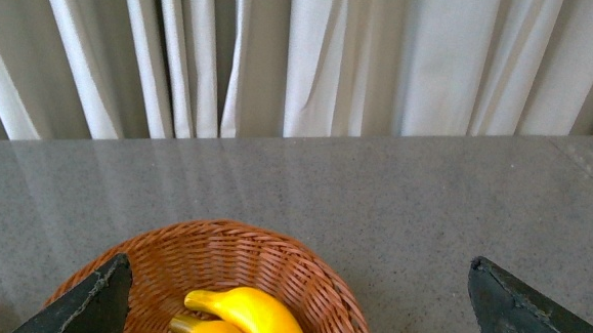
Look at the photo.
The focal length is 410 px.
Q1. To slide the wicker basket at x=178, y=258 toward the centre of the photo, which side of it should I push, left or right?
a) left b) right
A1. a) left

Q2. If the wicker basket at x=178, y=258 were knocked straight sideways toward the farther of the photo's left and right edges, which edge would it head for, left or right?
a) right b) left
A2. a) right

